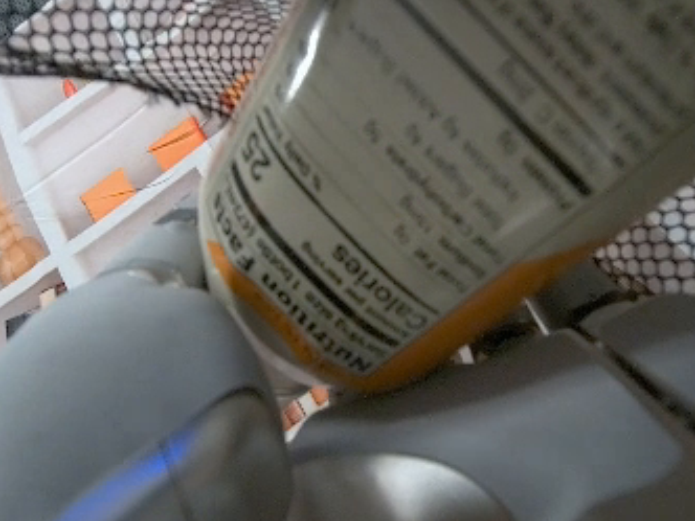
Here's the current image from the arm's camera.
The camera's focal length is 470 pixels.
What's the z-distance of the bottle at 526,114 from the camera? 5.4 cm
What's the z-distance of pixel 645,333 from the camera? 6.7 cm
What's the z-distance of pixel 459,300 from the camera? 7.0 cm
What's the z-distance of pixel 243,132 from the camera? 7.2 cm
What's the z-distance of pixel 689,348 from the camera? 6.2 cm
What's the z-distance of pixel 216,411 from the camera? 5.5 cm
